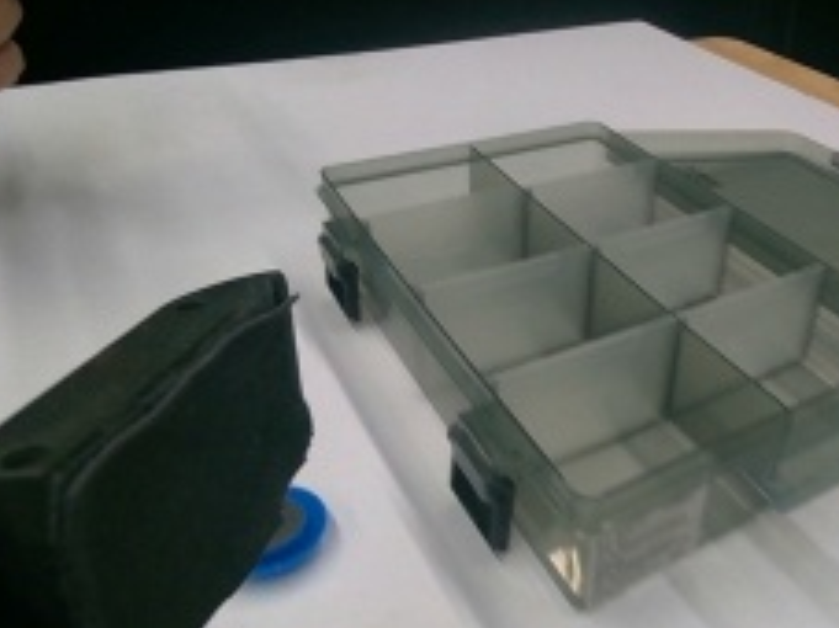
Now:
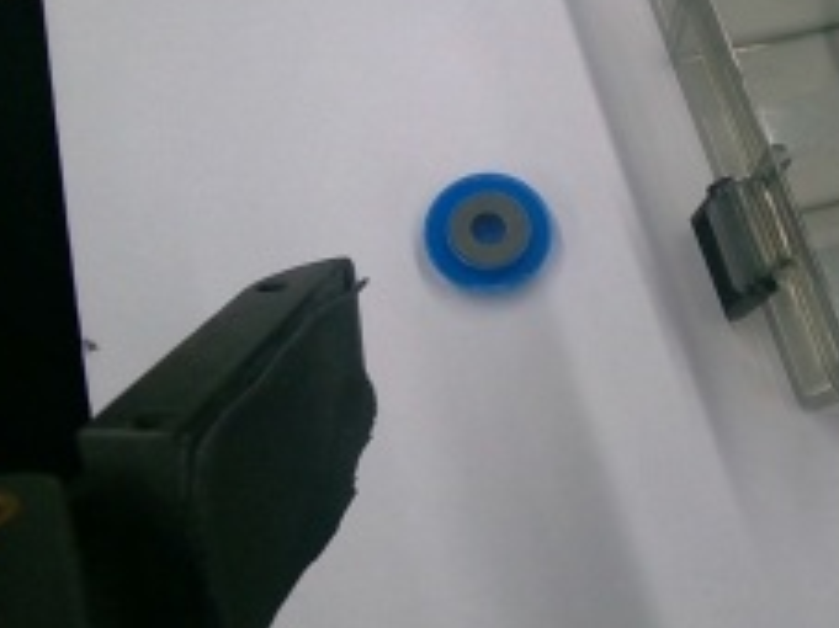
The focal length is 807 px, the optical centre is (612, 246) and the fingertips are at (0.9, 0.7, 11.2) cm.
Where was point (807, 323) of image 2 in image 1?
[540, 489]
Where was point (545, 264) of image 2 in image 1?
[325, 551]
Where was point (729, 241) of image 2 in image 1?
[473, 466]
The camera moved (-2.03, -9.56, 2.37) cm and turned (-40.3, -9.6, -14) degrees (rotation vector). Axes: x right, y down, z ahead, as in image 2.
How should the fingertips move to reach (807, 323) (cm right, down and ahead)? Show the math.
In image 1: (540, 489)
Lens distortion: small
Without the rotation = (540, 489) rotated by (40.3, 9.6, 14) degrees = (695, -109)
Shift in y = -109 - 323 = -432 px
Pixels from centre = -109 - 246 = -355 px
Depth = (focal length * move down - pixels from centre * move ahead) / shift = (807 * (-9.56) - (-355) * 2.37) / (-432) = (-7714.92 - (-841.35)) / (-432) = -6873.57 / (-432) = 15.9 cm
Right of the camera = (x - centre x) * depth / focal length = (807 - 612) * 15.9 / 807 = 3.8 cm
Down from the camera = (y - centre y) * depth / focal length = (323 - 246) * 15.9 / 807 = 1.5 cm
Offset = (right, down, depth) - fingertips = (3.8, 1.5, 15.9) - (0.9, 0.7, 11.2) = (2.9, 0.8, 4.7) cm
Would closing now pinch that exact spot? no
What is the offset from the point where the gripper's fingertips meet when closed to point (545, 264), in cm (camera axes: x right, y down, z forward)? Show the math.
In image 1: (325, 551)
Lens distortion: small
Without the rotation = (325, 551) rotated by (40.3, 9.6, 14) degrees = (478, -99)
Shift in y = -99 - 264 = -363 px
Pixels from centre = -99 - 246 = -345 px
Depth = (focal length * move down - pixels from centre * move ahead) / shift = (807 * (-9.56) - (-345) * 2.37) / (-363) = (-7714.92 - (-817.65)) / (-363) = -6897.27 / (-363) = 19.0 cm
Right of the camera = (x - centre x) * depth / focal length = (545 - 612) * 19.0 / 807 = -1.6 cm
Down from the camera = (y - centre y) * depth / focal length = (264 - 246) * 19.0 / 807 = 0.4 cm
Offset = (right, down, depth) - fingertips = (-1.6, 0.4, 19.0) - (0.9, 0.7, 11.2) = (-2.5, -0.3, 7.8) cm
Would closing now pinch that exact spot? no
